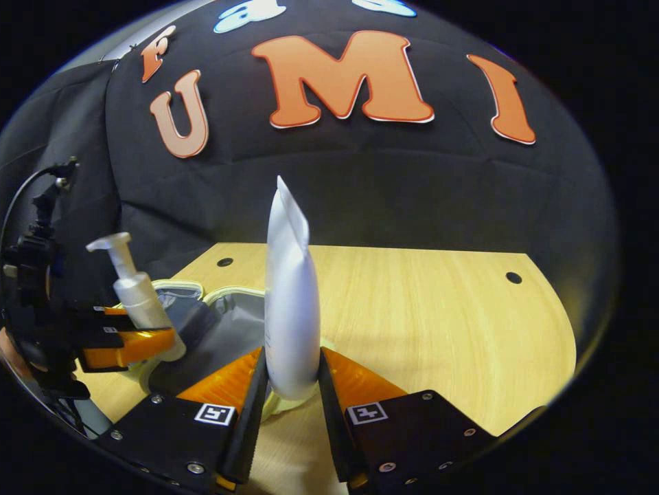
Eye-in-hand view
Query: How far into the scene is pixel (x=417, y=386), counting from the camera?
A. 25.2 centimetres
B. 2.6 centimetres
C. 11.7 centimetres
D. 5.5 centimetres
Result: A.
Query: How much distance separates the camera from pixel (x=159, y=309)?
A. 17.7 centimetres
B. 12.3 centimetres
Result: A.
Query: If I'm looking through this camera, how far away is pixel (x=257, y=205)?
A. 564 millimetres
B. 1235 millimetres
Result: A.
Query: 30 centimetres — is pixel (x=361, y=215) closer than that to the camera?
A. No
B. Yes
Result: A.
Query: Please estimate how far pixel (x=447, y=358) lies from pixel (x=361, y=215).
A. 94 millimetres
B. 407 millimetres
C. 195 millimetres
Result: B.
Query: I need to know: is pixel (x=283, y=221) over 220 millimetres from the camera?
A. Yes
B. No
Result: B.
